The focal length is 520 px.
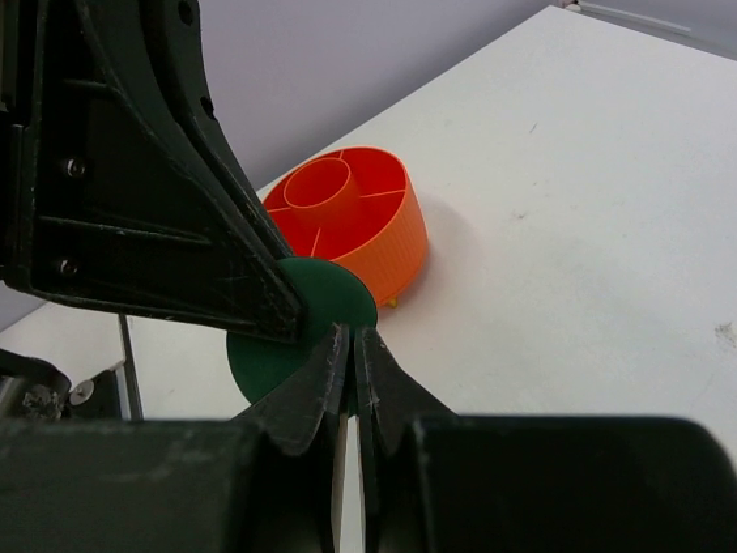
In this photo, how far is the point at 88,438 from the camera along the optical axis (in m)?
0.034

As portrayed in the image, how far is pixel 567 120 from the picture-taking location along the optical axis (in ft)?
1.823

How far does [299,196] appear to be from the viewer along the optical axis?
1.527ft

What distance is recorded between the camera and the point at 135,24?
0.139 m

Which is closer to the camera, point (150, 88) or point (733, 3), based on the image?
point (150, 88)

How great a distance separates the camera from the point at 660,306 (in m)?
0.393

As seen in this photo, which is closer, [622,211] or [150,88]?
[150,88]

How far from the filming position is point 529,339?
1.355 ft

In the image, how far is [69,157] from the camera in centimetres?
13.9

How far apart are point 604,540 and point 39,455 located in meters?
0.035

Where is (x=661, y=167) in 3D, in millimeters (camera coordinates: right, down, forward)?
(268, -99, 473)

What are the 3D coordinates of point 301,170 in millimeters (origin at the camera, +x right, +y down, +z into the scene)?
(-61, -96, 462)

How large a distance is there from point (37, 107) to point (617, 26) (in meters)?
0.689

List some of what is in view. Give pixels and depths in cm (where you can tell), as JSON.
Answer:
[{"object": "round orange divided tub", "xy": [375, 234]}, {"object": "compact", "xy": [329, 296], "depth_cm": 15.3}]

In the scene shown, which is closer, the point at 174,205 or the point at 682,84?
the point at 174,205

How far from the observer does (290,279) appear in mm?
152

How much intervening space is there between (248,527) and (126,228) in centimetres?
13.2

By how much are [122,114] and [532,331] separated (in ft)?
1.161
